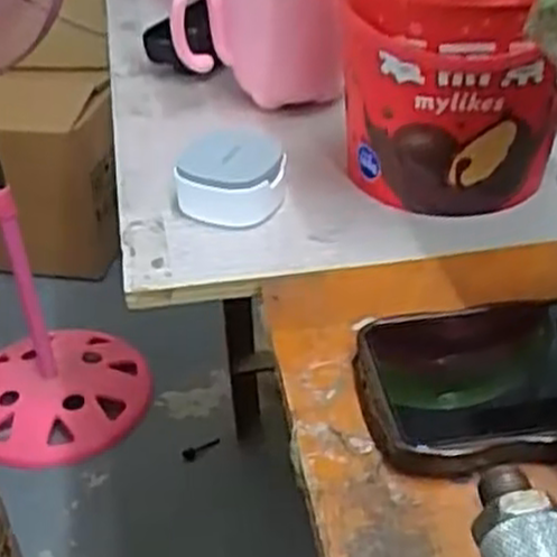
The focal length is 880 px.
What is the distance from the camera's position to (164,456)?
1289mm

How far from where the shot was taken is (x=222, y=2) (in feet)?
1.744

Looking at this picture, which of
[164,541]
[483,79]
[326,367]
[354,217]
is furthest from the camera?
[164,541]

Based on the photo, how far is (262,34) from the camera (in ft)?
1.746

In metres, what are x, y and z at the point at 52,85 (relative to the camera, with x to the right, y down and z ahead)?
(-0.420, -0.353, 1.654)

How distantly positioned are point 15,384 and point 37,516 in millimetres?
231

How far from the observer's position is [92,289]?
167.2 cm

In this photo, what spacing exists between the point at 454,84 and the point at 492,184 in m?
0.063

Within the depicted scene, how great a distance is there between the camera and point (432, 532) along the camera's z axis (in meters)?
0.297

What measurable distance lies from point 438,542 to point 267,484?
3.110 ft

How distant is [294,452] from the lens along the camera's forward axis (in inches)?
12.96

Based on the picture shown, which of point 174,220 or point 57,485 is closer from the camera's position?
point 174,220

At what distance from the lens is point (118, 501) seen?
48.64 inches

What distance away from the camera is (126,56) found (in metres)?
0.629

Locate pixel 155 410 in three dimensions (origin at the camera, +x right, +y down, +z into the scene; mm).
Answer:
(-195, 209, 1362)

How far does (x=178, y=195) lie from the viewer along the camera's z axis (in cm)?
46.5

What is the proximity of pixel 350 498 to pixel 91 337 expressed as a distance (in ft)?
3.902

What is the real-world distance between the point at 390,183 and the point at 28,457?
3.245ft

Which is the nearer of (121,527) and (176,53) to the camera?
(176,53)

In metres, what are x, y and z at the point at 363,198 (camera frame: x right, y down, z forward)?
(0.045, -0.041, 0.472)

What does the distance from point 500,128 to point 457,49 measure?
1.92 inches

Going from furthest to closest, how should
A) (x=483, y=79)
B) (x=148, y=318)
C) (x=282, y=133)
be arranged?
(x=148, y=318), (x=282, y=133), (x=483, y=79)

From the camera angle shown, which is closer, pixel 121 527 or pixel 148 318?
pixel 121 527
